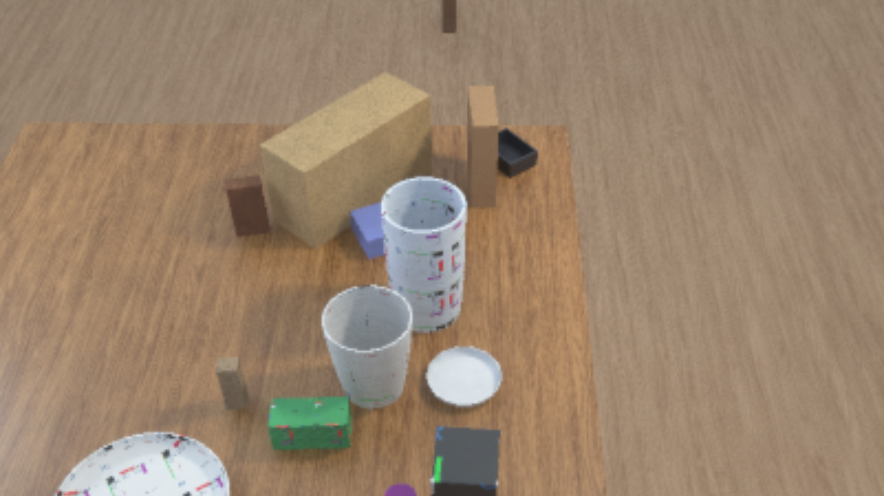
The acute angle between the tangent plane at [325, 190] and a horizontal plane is 90°.
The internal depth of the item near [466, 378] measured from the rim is 0.4 inches.
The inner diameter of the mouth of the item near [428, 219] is 3.4 inches.
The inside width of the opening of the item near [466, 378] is 3.2 inches.
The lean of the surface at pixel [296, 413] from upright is 90°.
